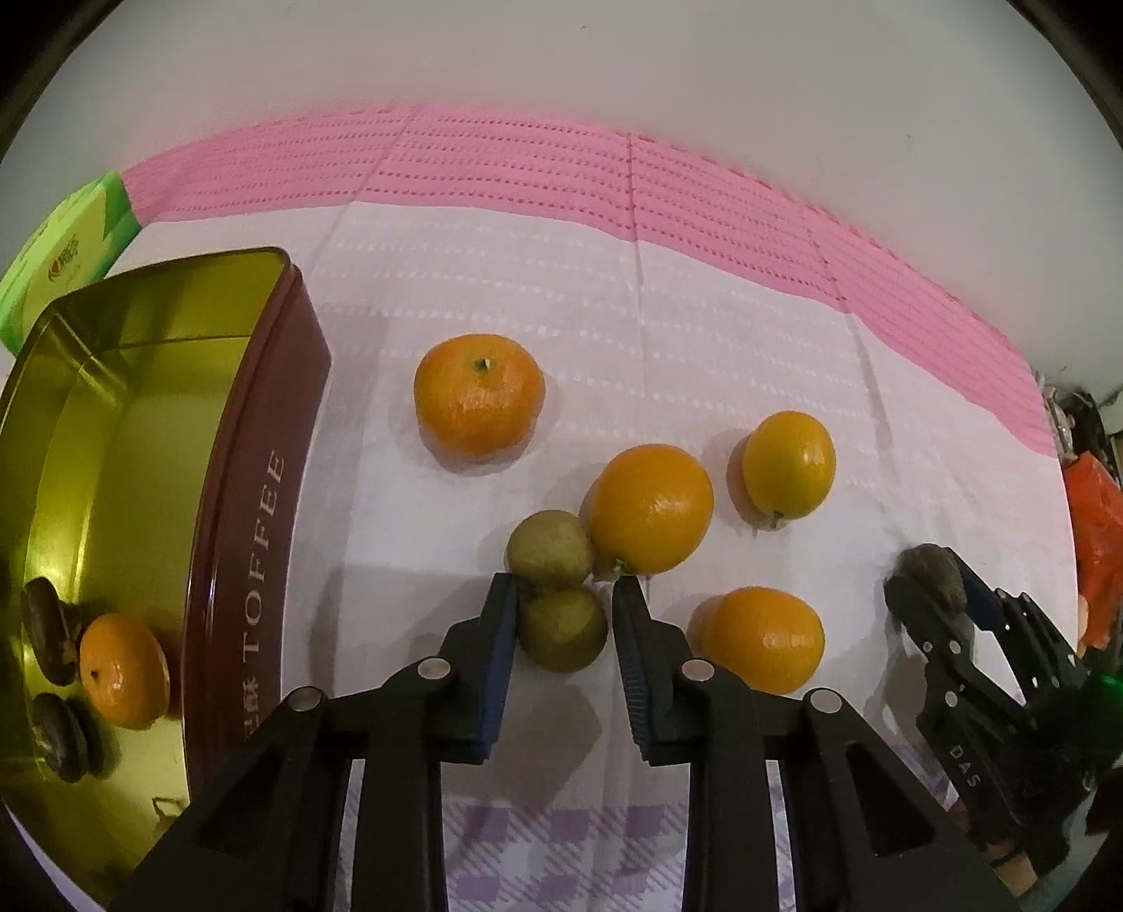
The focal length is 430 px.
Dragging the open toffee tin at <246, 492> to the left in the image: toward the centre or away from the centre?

Away from the centre

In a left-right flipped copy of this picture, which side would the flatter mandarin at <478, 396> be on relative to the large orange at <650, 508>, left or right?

Right

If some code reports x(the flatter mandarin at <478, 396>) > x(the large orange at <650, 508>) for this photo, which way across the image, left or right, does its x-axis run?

Left

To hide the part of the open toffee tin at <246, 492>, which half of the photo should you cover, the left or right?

Left

